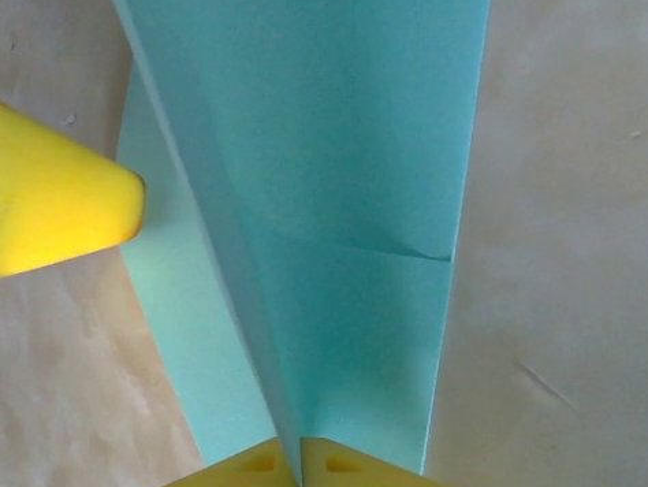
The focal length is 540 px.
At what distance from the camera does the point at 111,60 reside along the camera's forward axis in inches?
6.17

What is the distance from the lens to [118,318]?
0.485 feet

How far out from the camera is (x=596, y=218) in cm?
7.9

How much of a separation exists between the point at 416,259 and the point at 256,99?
0.165ft

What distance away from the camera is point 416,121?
0.319 ft

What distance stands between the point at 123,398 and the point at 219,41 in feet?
0.317

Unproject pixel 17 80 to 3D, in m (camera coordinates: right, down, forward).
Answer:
(-0.113, -0.060, 0.194)

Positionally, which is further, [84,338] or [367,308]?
[84,338]

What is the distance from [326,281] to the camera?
0.345 feet

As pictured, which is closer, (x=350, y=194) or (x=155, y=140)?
(x=350, y=194)

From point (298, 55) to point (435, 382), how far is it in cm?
7.0

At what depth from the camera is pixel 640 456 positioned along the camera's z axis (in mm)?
74

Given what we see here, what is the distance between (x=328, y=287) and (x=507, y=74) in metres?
0.048

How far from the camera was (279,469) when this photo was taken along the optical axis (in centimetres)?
7.6

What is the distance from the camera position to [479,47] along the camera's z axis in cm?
9.1

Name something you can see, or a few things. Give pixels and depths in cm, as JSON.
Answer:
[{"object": "paper", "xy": [350, 134], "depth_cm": 10.5}]

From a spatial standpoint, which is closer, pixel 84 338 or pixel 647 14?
pixel 647 14

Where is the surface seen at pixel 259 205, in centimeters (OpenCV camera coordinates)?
(-1.4, -0.8, 11.4)
